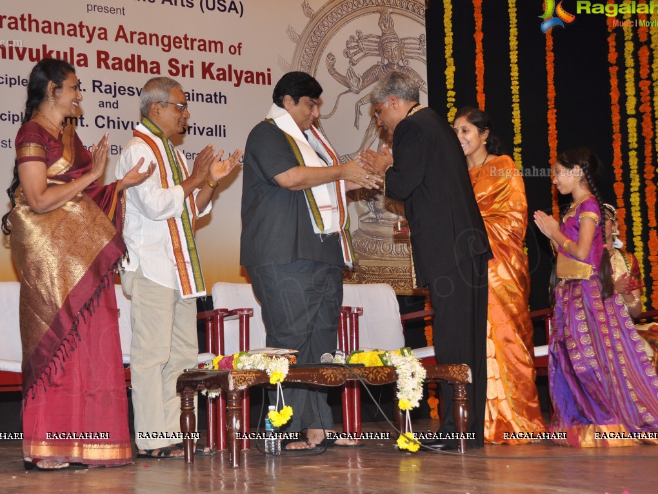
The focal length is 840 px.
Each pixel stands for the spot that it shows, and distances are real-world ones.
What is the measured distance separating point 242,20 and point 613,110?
303 cm

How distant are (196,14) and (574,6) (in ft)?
10.3

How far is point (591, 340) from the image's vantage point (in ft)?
13.6

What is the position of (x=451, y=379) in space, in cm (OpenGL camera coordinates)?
(51, -55, -350)

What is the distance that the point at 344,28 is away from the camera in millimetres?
5841

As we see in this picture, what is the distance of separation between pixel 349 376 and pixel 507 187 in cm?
153

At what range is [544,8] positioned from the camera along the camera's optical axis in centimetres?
657

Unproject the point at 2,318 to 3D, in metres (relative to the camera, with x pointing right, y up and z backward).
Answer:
(-1.60, -0.35, -4.07)

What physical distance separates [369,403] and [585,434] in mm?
2139

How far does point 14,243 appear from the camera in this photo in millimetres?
3413

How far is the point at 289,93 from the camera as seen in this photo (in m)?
4.05

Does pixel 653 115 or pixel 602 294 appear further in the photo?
pixel 653 115

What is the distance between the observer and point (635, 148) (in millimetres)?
6581

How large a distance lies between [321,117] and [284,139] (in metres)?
1.86

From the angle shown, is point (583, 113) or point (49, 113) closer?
point (49, 113)

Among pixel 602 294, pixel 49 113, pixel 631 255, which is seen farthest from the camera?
pixel 631 255

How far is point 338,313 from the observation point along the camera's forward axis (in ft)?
13.3

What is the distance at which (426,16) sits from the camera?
6.17 metres

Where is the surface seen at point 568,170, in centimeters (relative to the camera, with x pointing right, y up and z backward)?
(123, 39, -433)

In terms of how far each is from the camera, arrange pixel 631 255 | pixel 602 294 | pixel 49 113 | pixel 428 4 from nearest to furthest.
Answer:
pixel 49 113, pixel 602 294, pixel 631 255, pixel 428 4

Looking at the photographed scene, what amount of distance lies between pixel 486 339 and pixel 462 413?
688 mm

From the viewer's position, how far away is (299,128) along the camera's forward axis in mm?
4085

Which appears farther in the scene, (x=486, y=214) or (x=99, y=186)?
(x=486, y=214)
